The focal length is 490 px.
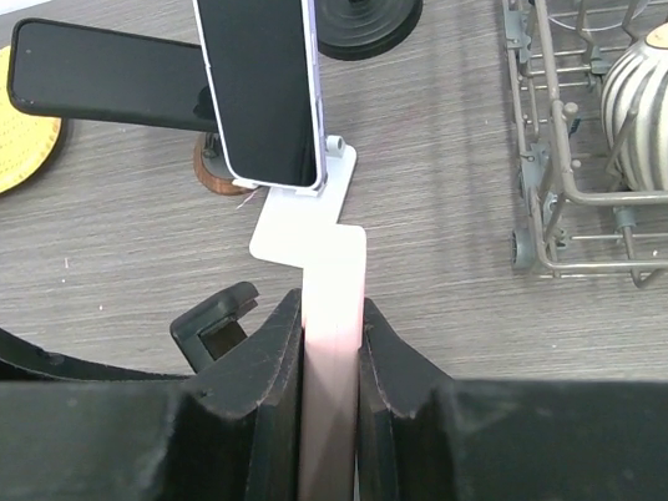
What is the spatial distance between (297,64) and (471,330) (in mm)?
205

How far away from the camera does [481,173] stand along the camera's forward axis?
0.37 meters

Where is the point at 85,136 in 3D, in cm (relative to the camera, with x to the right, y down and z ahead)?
(-25.8, -11.9, 50.7)

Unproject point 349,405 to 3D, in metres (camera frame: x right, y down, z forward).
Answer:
(0.003, 0.032, 0.100)

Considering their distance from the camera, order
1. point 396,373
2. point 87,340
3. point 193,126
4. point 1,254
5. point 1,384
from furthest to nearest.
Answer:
1. point 1,254
2. point 87,340
3. point 193,126
4. point 396,373
5. point 1,384

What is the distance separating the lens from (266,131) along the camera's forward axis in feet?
1.06

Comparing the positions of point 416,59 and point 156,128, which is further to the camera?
point 156,128

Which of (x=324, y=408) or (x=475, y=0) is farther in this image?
(x=475, y=0)

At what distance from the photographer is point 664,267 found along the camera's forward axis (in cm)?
22.4

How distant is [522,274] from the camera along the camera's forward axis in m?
0.33

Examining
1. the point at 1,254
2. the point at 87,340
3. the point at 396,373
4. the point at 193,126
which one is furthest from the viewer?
the point at 1,254

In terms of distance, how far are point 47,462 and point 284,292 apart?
35.1cm

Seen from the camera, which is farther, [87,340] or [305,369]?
[87,340]

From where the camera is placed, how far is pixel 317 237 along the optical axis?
0.11 metres

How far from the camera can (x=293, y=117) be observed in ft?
1.02

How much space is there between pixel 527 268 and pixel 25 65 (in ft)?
1.18

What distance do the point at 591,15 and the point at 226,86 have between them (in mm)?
260

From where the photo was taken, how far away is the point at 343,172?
39.4 centimetres

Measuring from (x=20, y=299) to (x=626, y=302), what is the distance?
50.0cm

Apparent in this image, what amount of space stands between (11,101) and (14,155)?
24.8 centimetres

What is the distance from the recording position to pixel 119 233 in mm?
448

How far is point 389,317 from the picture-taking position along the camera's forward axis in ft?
1.15

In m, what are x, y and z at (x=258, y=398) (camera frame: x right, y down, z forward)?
(-0.011, 0.022, 0.073)
